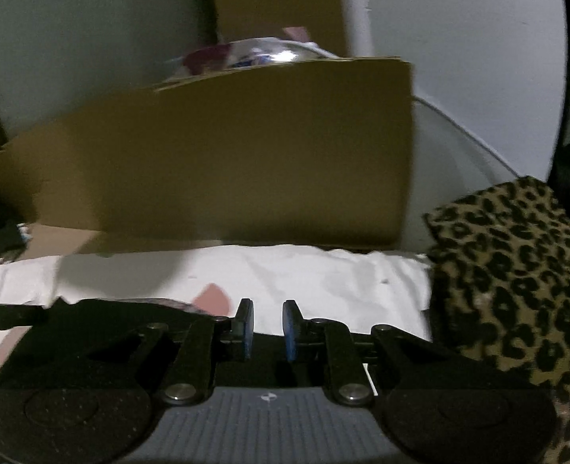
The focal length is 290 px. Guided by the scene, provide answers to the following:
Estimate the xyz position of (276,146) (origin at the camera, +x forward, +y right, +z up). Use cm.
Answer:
(27.1, -0.8, 8.0)

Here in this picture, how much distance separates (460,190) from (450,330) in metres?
0.17

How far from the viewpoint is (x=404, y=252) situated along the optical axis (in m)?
0.32

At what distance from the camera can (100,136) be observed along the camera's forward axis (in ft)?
1.07

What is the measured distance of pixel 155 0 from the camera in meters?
0.34

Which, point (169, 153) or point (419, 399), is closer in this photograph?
point (419, 399)

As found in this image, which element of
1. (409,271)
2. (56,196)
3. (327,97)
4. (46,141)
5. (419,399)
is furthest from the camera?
(56,196)

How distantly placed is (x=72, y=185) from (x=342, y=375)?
52.4 cm

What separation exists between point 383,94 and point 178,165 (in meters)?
0.23

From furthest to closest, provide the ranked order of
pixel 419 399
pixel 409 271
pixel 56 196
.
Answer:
pixel 56 196, pixel 409 271, pixel 419 399

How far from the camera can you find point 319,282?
0.905ft

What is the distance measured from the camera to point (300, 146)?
0.27m

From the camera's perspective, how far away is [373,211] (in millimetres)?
298

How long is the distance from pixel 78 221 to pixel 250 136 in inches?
16.52

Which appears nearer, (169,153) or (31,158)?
(169,153)

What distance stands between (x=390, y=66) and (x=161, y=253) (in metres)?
0.34

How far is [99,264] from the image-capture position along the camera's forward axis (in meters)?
0.36

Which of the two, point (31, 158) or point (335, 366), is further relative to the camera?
point (31, 158)

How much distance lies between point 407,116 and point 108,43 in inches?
16.22

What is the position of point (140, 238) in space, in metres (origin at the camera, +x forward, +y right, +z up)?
(0.414, -0.219, -0.009)

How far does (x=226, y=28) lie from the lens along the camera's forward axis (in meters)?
0.49

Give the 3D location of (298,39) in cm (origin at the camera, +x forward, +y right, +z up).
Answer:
(33.5, 2.2, 25.6)

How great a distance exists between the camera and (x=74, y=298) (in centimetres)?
30.5
